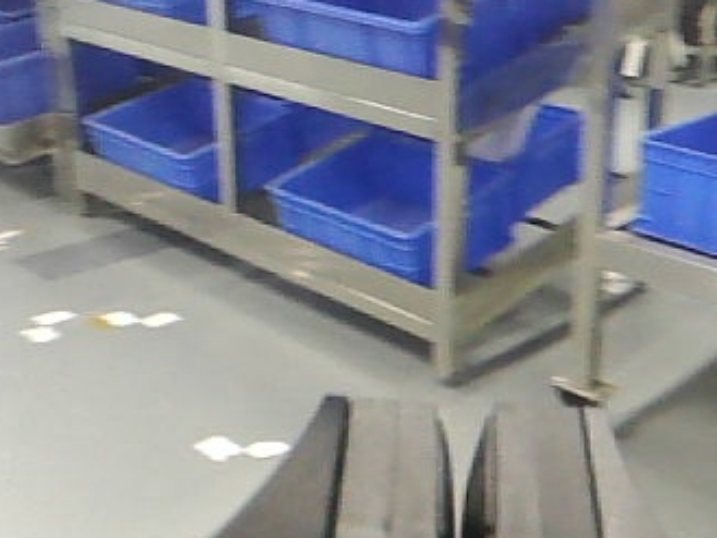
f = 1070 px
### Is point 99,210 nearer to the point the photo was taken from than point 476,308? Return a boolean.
False

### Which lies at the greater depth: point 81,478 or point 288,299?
point 288,299

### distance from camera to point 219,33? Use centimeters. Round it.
221

